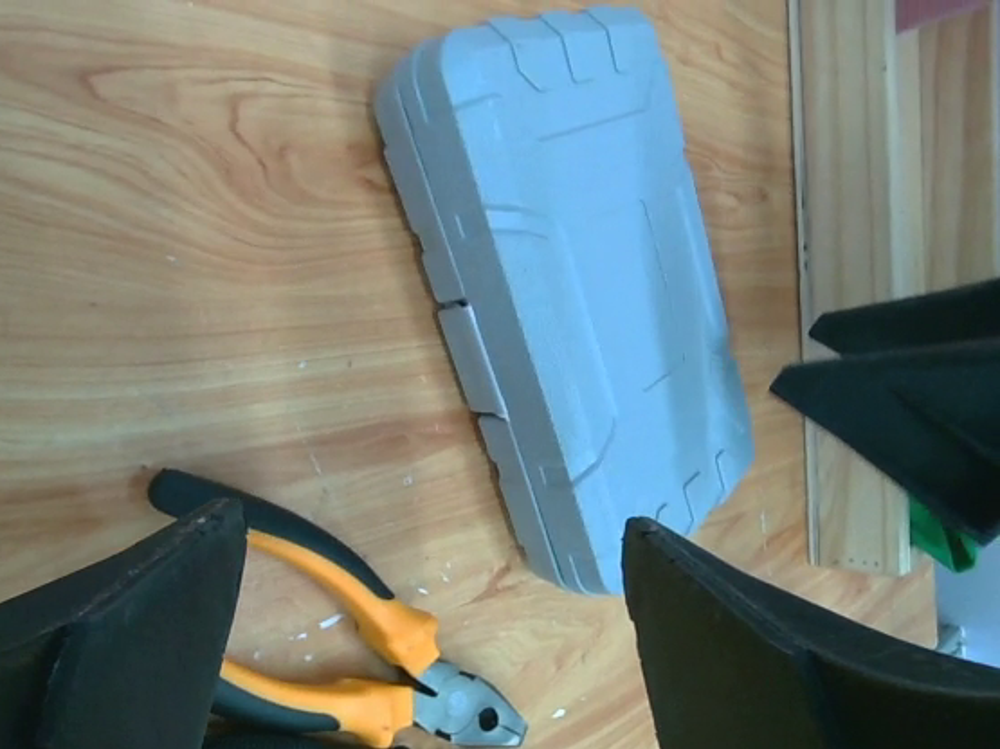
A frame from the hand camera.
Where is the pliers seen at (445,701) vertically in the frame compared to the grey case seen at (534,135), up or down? down
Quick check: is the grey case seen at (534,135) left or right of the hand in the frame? right
